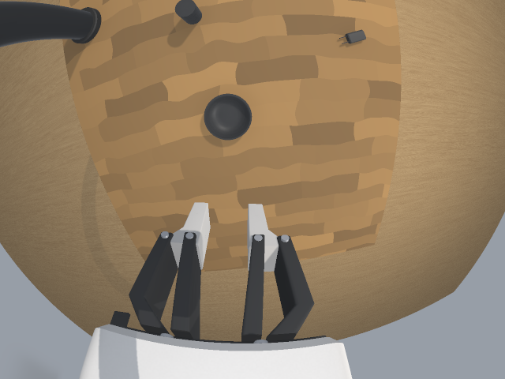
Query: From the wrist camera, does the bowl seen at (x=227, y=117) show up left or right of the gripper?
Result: left
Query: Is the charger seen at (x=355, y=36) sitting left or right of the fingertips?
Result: right
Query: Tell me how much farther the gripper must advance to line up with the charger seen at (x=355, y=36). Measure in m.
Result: 0.318 m
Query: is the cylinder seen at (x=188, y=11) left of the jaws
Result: yes
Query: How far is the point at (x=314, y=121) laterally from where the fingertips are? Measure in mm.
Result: 164 mm right
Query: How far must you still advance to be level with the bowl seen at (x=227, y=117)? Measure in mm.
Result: 323 mm
